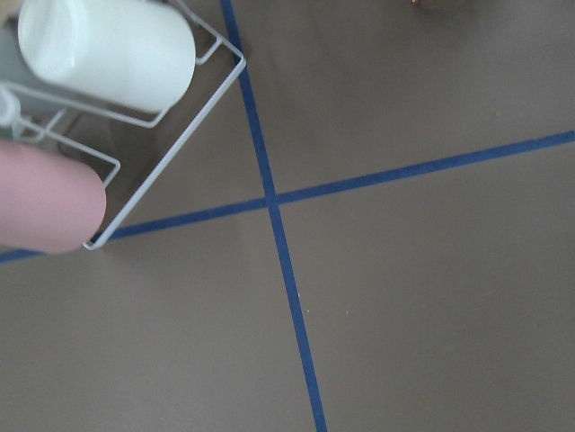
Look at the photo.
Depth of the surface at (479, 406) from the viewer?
14.7 inches.
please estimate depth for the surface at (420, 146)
14.6 inches.
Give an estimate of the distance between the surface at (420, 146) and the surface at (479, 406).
9.4 inches.
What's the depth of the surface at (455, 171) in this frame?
14.5 inches.
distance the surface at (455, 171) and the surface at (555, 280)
5.0 inches.
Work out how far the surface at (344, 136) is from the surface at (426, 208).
3.8 inches.
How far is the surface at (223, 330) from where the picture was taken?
15.8 inches.
